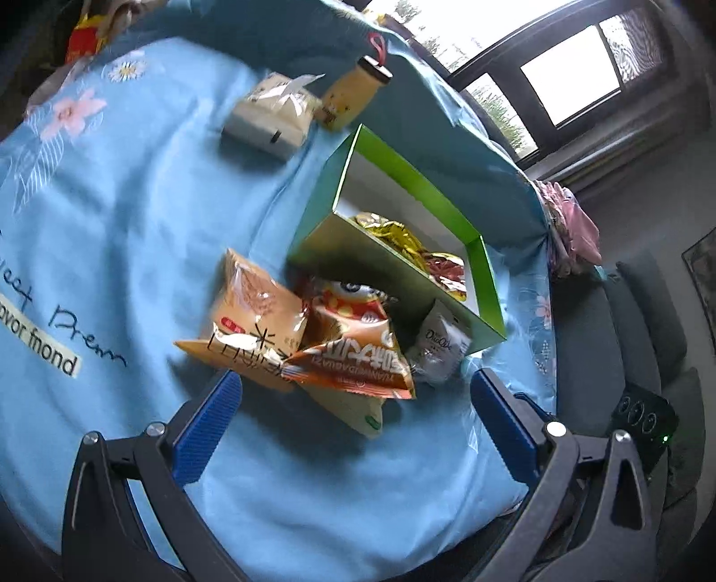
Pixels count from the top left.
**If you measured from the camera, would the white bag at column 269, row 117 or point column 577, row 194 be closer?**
The white bag at column 269, row 117

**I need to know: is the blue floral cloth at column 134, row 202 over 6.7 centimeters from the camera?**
Yes

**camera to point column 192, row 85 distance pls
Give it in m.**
Approximately 0.225 meters

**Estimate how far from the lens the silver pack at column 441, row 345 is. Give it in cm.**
Approximately 24.4 centimeters

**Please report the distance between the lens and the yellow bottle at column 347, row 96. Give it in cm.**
Approximately 34.6 centimeters

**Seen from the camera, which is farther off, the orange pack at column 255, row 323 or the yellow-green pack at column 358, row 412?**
The yellow-green pack

